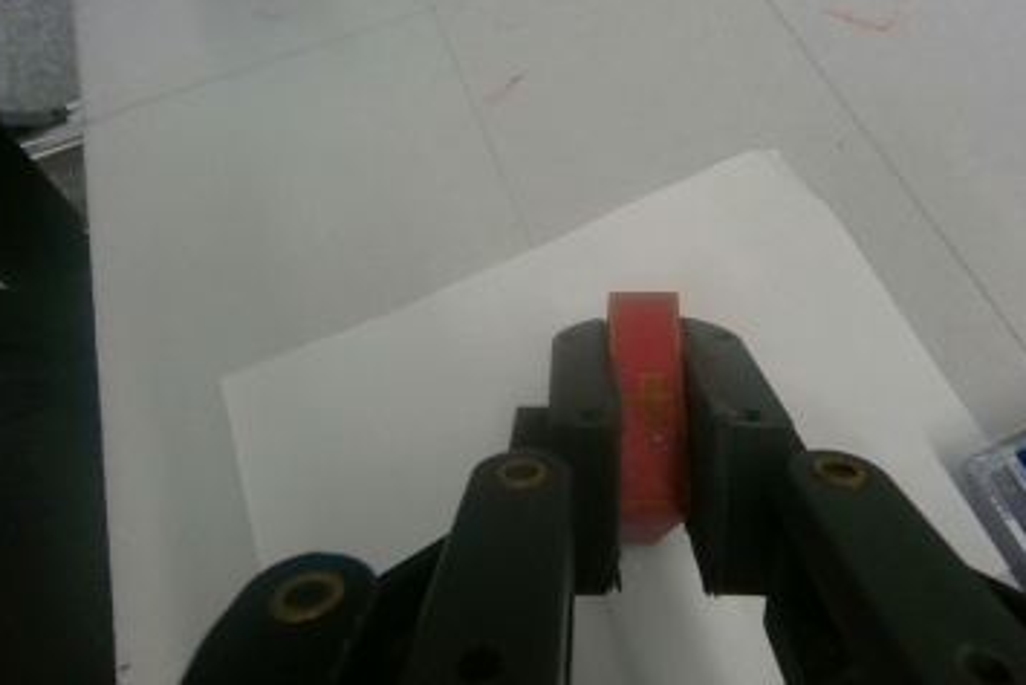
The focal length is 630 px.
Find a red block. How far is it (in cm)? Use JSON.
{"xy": [643, 313], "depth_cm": 10.2}
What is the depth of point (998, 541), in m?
0.122
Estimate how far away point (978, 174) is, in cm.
15.6
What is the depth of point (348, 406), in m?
0.141
